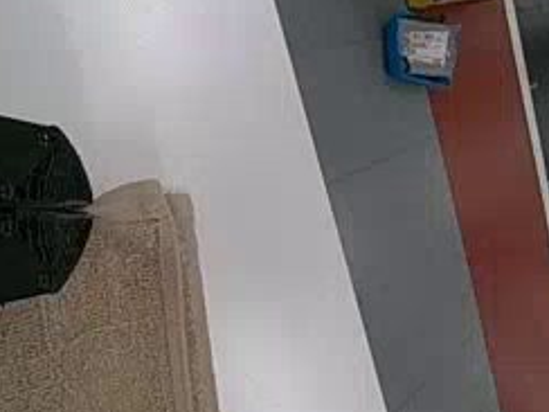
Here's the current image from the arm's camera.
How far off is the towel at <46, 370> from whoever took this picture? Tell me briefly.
Somewhere near 8.7 inches.
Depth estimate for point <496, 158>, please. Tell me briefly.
About 90.1 inches from the camera.
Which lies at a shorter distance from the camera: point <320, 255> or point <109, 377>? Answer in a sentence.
That's point <109, 377>.
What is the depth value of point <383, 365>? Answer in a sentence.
I'd say 65.9 inches.
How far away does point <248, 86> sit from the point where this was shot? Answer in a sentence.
It's about 12.3 inches away.
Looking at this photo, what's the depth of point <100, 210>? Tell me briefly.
Roughly 9.4 inches from the viewpoint.
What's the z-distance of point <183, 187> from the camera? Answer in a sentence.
It's about 10.9 inches away.
